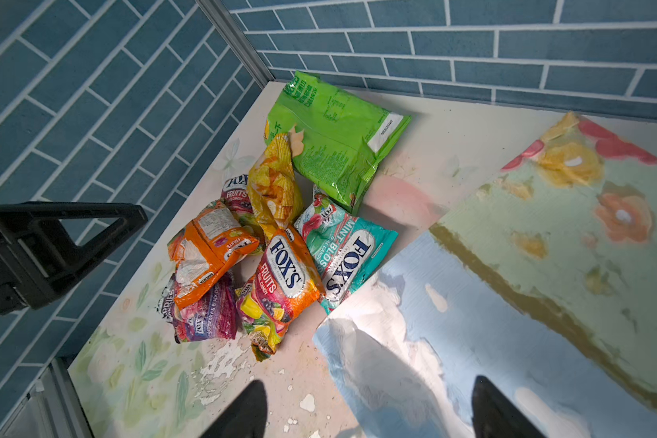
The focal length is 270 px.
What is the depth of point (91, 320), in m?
0.576
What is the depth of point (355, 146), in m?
0.371
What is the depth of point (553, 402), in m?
0.144
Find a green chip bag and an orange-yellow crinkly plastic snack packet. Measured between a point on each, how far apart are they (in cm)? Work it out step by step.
Green chip bag: pixel (351, 132), depth ≈ 37.7 cm
Orange-yellow crinkly plastic snack packet: pixel (213, 243), depth ≈ 38.8 cm
Gap in the image plane ≈ 24.8 cm
Depth gap = 38.8 − 37.7 = 1.1 cm
Straight-line distance = √(gap in the image plane² + depth gap²) = √(24.8² + 1.1²) = 24.8 cm
